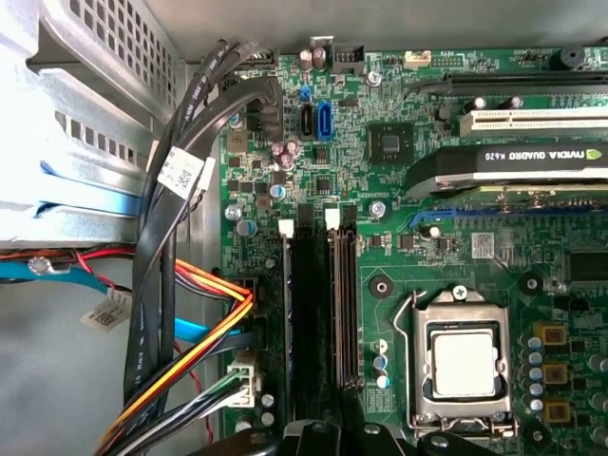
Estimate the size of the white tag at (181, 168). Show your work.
Real size ≈ 1.3 cm
Endpoints: (171, 190), (188, 154)
Size in the image = √((188 - 171)² + (190 - 154)²) = 40 px
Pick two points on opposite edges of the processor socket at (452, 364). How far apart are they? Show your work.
Real size ≈ 4.7 cm
Endpoints: (411, 367), (510, 361)
Size in the image = √((510 - 411)² + (367 - 361)²) = 99 px
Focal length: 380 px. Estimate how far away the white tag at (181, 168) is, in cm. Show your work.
Distance from the camera = focal length · real size / size in the image = 380 · 1.3 / 40 = 12.3 cm
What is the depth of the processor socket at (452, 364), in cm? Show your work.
Distance from the camera = focal length · real size / size in the image = 380 · 4.7 / 99 = 18.0 cm
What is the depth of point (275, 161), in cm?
18.4
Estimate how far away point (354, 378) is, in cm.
17.5
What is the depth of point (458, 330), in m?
0.180
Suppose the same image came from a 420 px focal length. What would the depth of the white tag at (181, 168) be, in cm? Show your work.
Distance from the camera = focal length · real size / size in the image = 420 · 1.3 / 40 = 13.7 cm
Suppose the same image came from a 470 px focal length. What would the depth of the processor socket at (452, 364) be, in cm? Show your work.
Distance from the camera = focal length · real size / size in the image = 470 · 4.7 / 99 = 22.3 cm
